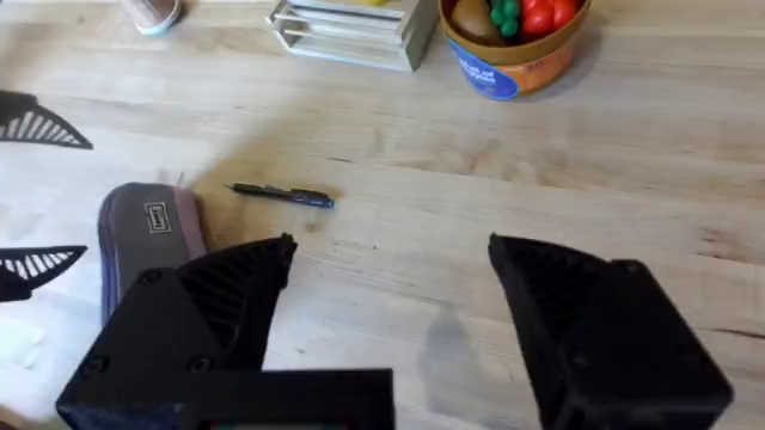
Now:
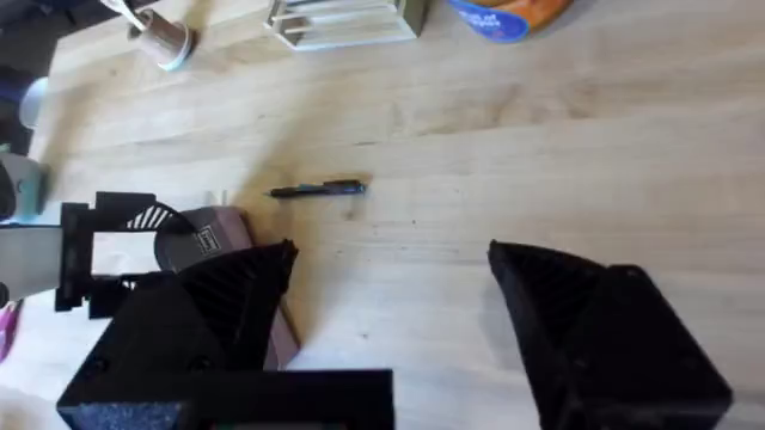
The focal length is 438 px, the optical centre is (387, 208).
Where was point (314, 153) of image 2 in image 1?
[287, 157]
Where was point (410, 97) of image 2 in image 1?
[395, 126]
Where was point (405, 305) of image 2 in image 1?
[350, 327]
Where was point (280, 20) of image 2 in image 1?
[282, 19]
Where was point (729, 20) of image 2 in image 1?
[686, 132]
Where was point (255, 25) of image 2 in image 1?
[251, 15]
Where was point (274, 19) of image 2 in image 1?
[277, 17]
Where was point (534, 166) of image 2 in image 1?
[499, 220]
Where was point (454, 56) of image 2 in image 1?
[444, 99]
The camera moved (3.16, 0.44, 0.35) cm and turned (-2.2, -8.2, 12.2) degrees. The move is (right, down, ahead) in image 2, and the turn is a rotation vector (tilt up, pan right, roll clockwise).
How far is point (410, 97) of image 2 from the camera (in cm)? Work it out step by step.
Same point in image 1: (395, 126)
Lens distortion: small
Corrected for the turn = (395, 126) rotated by (2.2, 8.2, -12.2) degrees = (438, 101)
Shift in x = 438 - 410 = 28 px
Pixels from centre = 438 - 387 = 51 px
Depth = (focal length × move right - pixels from centre × move ahead) / shift = (438 × 3.16 - 51 × 0.35) / 28 = (1384.08 - 17.85) / 28 = 1366.23 / 28 = 48.8 cm
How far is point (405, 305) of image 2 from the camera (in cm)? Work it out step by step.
Same point in image 1: (350, 327)
Lens distortion: small
Corrected for the turn = (350, 327) rotated by (2.2, 8.2, -12.2) degrees = (436, 308)
Shift in x = 436 - 405 = 31 px
Pixels from centre = 436 - 387 = 49 px
Depth = (focal length × move right - pixels from centre × move ahead) / shift = (438 × 3.16 - 49 × 0.35) / 31 = (1384.08 - 17.15) / 31 = 1366.93 / 31 = 44.1 cm
